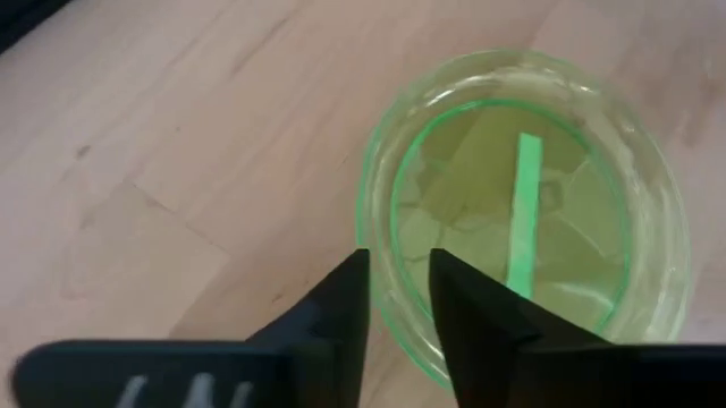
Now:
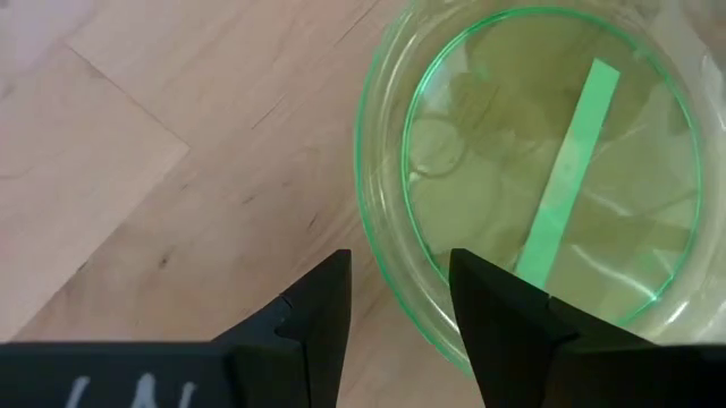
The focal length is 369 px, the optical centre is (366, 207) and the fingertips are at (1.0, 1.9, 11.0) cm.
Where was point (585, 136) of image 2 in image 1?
[528, 198]
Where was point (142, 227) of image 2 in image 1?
[194, 325]
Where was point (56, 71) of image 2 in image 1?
[123, 204]
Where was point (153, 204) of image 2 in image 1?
[202, 305]
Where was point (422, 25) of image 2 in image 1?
[394, 136]
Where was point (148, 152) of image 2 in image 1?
[198, 262]
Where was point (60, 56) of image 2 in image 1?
[126, 191]
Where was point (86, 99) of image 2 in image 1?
[148, 224]
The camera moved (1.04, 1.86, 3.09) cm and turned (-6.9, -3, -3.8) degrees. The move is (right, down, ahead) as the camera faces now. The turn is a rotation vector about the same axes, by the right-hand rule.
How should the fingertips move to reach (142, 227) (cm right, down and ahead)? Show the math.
In image 1: (194, 325)
Lens distortion: small
Corrected for the turn = (194, 325) rotated by (6.9, 3, 3.8) degrees = (216, 265)
Shift in x = 216 - 142 = 74 px
Pixels from centre = 216 - 366 = -150 px
Depth = (focal length * move right - pixels from centre * move ahead) / shift = (369 * 1.04 - (-150) * 3.09) / 74 = (383.76 - (-463.5)) / 74 = 847.26 / 74 = 11.4 cm
Right of the camera = (x - centre x) * depth / focal length = (142 - 366) * 11.4 / 369 = -6.9 cm
Down from the camera = (y - centre y) * depth / focal length = (227 - 207) * 11.4 / 369 = 0.6 cm
Offset = (right, down, depth) - fingertips = (-6.9, 0.6, 11.4) - (1.0, 1.9, 11.0) = (-7.9, -1.3, 0.4) cm
Between the fingers? no
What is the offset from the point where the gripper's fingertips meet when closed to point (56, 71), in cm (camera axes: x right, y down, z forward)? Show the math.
In image 1: (123, 204)
Lens distortion: small
Corrected for the turn = (123, 204) rotated by (6.9, 3, 3.8) degrees = (150, 145)
Shift in x = 150 - 56 = 94 px
Pixels from centre = 150 - 366 = -216 px
Depth = (focal length * move right - pixels from centre * move ahead) / shift = (369 * 1.04 - (-216) * 3.09) / 94 = (383.76 - (-667.44)) / 94 = 1051.2 / 94 = 11.2 cm
Right of the camera: about -9.6 cm
Down from the camera: about -4.2 cm
Offset = (right, down, depth) - fingertips = (-9.6, -4.2, 11.2) - (1.0, 1.9, 11.0) = (-10.6, -6.1, 0.2) cm
Between the fingers? no
